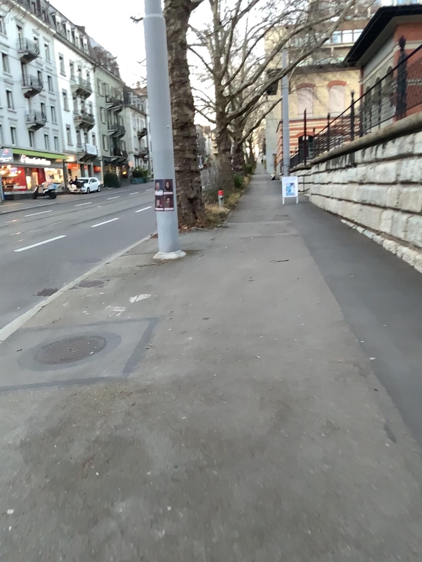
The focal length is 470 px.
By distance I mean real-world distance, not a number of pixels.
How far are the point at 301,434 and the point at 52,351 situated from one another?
272cm

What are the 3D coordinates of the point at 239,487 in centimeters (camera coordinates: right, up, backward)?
(15, -107, -234)

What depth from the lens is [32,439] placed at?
2.99 metres

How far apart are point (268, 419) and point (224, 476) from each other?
24.6 inches

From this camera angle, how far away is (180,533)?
207cm

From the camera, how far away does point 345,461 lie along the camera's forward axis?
2.48 meters

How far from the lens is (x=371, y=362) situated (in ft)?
12.0

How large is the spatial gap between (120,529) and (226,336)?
2.49 m

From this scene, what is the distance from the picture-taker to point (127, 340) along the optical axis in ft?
15.0

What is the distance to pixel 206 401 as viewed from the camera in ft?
10.7

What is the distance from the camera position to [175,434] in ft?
9.46

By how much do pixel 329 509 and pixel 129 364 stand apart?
2.28m

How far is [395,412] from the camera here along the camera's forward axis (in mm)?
2914

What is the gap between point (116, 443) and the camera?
9.34 feet

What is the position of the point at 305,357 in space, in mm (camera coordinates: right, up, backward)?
(793, -691, -3865)

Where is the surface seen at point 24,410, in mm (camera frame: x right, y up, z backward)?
(-1360, -994, -3402)

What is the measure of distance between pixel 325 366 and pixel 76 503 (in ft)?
6.90
